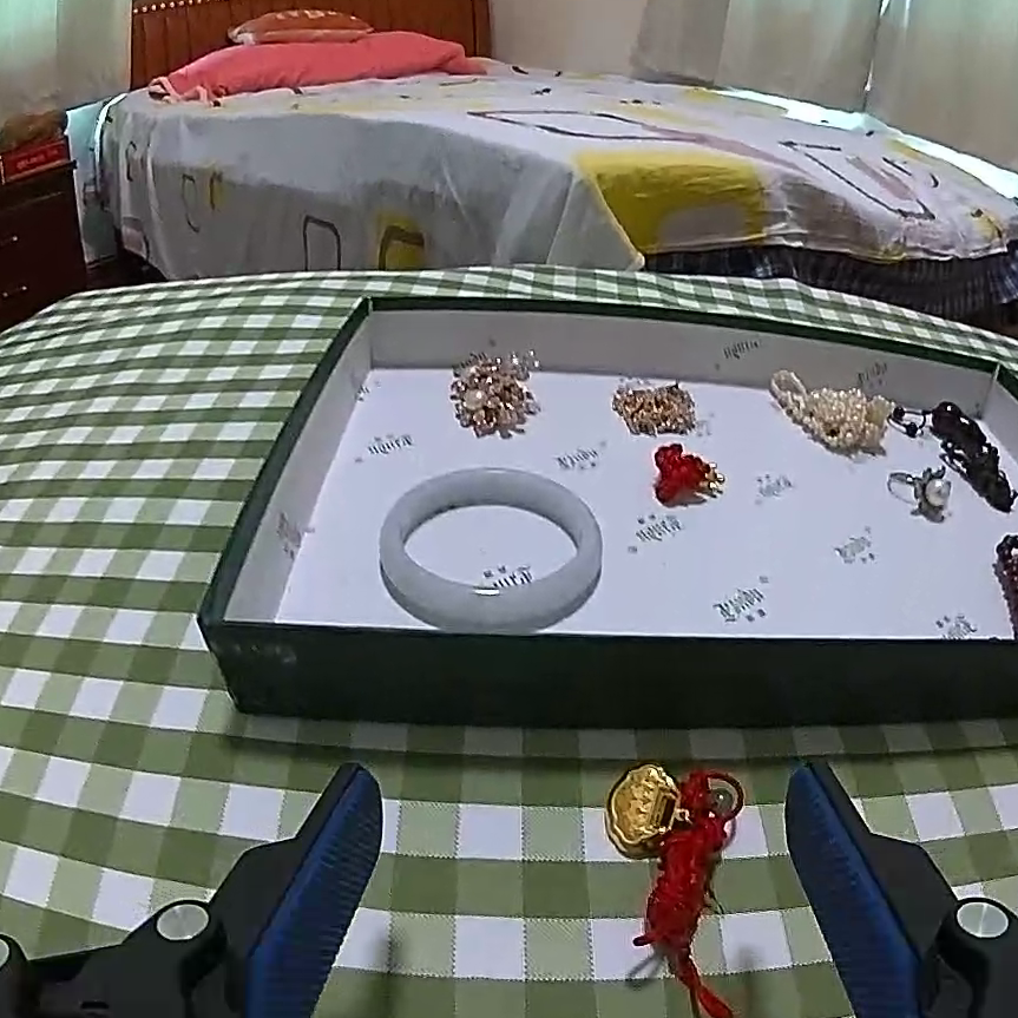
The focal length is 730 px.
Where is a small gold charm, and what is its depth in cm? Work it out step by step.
Pixel: (641, 808)
Opposite edges: (618, 849), (663, 769)
Apparent size = √((663 - 618)² + (849 - 769)²) = 92 px
True size ≈ 2.1 cm
Depth = focal length × true size / apparent size = 730 × 2.1 / 92 = 16.7 cm
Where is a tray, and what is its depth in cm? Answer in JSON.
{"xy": [785, 601], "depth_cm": 22.6}
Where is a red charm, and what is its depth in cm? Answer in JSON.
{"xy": [693, 845], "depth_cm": 15.0}
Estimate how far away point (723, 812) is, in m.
0.16
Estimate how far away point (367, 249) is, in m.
0.68
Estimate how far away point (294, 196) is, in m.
0.74
